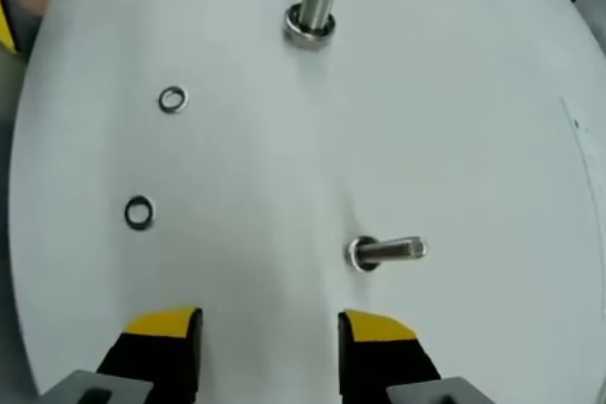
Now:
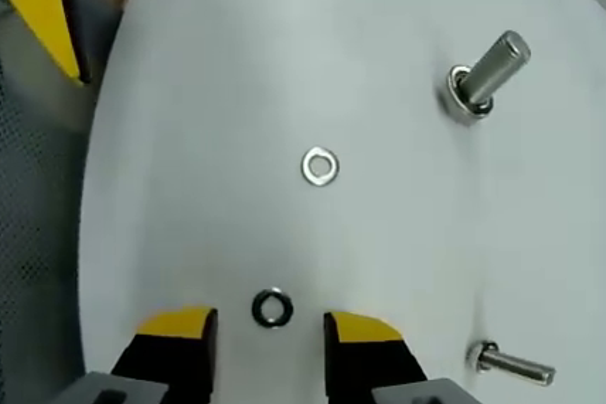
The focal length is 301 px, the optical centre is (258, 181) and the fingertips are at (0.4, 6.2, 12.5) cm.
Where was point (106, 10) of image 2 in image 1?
[31, 21]
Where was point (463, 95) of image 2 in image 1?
[303, 25]
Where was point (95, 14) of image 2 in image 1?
[24, 23]
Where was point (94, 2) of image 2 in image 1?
[24, 16]
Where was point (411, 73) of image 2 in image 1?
[261, 20]
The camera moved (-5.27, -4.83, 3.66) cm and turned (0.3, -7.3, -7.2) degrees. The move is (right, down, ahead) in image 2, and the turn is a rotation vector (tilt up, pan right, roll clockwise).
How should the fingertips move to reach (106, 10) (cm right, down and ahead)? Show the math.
In image 1: (31, 21)
Lens distortion: too large to triangulate
Estimated depth ~ 17.7 cm
Right of the camera ~ -11.3 cm
Down from the camera ~ -12.7 cm
From the fingertips = (right, down, depth) - fingertips = (-11.3, -12.7, 17.7) - (0.4, 6.2, 12.5) = (-11.7, -18.9, 5.2) cm
Between the fingers? no
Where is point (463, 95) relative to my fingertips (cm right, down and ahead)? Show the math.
In image 1: (303, 25)
Lens distortion: too large to triangulate
Estimated depth ~ 13.9 cm
Right of the camera ~ 11.9 cm
Down from the camera ~ -5.0 cm
From the fingertips = (right, down, depth) - fingertips = (11.9, -5.0, 13.9) - (0.4, 6.2, 12.5) = (11.5, -11.2, 1.4) cm
Between the fingers? no
